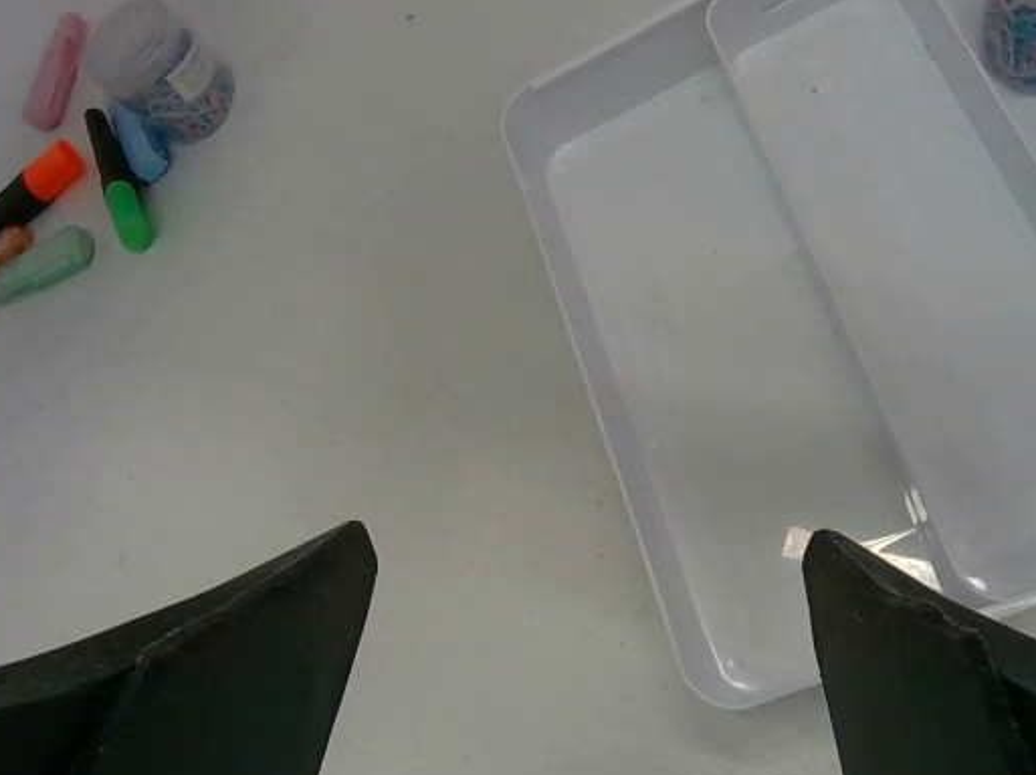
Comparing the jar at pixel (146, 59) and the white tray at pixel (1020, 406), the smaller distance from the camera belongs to the white tray.
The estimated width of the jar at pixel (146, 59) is 5.5 centimeters.
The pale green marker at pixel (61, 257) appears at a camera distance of 47.0 centimeters.
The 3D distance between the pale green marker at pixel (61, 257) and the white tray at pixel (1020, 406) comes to 52.5 centimeters.
